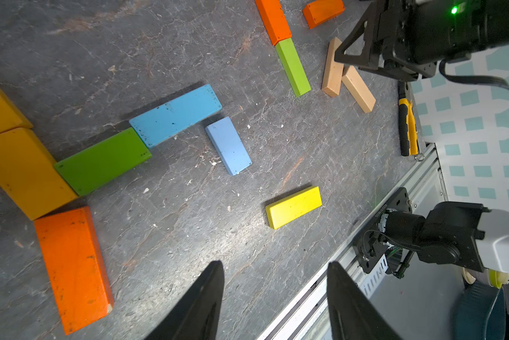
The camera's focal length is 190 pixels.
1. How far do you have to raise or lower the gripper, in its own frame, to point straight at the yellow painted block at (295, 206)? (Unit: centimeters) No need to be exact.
8 centimeters down
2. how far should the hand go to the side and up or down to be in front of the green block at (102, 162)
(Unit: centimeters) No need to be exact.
15 centimeters to the left, 2 centimeters up
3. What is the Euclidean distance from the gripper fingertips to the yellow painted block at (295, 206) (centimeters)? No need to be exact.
17 centimeters
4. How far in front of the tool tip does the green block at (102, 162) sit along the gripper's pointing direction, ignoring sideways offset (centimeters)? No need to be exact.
8 centimeters
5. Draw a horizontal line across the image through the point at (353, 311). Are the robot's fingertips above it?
yes
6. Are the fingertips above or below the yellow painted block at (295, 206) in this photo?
below
